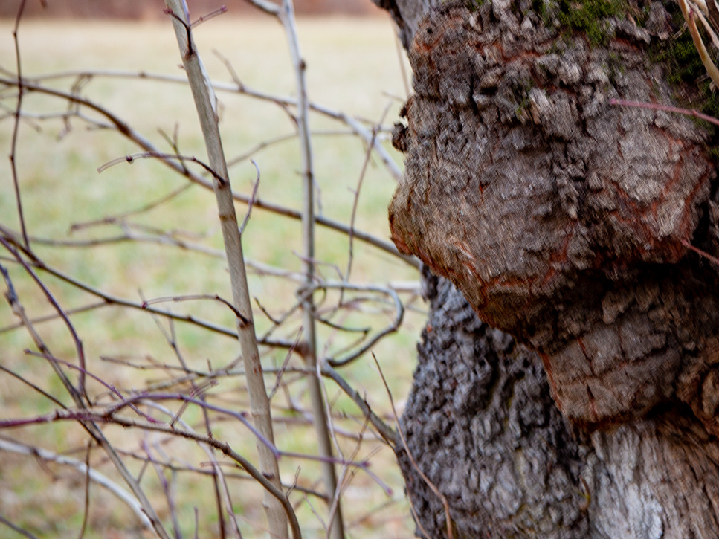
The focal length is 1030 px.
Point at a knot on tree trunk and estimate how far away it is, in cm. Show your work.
Pixel: (549, 192)
Edge pixels: (470, 1), (639, 412)
Span in the image = √((639 − 470)² + (412 − 1)²) = 444 px
Real span ≈ 30.0 cm
Distance = focal length × real span / span in the image = 1030 × 30.0 / 444 = 69.6 cm
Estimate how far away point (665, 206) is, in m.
0.680
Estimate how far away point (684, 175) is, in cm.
68.6
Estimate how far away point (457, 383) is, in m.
0.847
